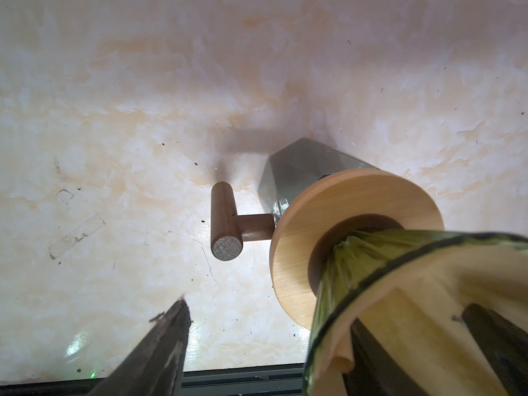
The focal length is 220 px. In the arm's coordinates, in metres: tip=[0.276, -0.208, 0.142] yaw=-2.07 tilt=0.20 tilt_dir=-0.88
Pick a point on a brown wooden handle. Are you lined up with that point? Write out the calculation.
Brown wooden handle: at (234, 228)
Where the gripper would land: (244, 203)
Offset right in the image ≈ -0.009 m
Offset up in the image ≈ 0.017 m, ignoring height (the point only appears below the landing spot because of the viewpoint)
Image right, in the arm's axes = (cos(yaw), sin(yaw)) = (cos(-2.07), sin(-2.07)) = (-0.479, -0.878)
Image up, in the arm's axes = (-sin(yaw), cos(yaw)) = (0.878, -0.479)
Move = offset right · image right + offset up · image up = -0.009 · (-0.479, -0.878) + 0.017 · (0.878, -0.479) = (0.019, 0.000) m
New position = tip + move = (0.276, -0.208) + (0.019, 0.000) = (0.295, -0.208) m
Distance to move = √(0.019² + 0.000²) = 0.019 m
Lined up (within 0.02 m)? 0.019 < 0.02, so yes
